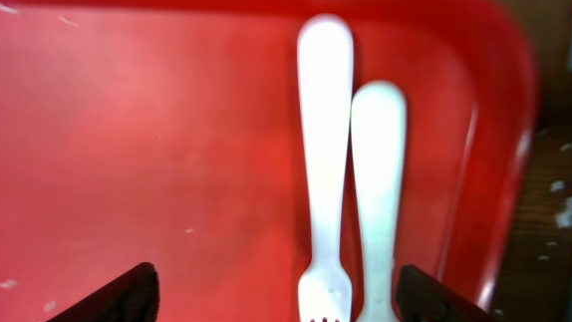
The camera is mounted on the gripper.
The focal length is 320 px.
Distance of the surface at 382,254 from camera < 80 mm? No.
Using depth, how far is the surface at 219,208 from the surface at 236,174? 19 mm.
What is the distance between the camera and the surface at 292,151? 147 mm.
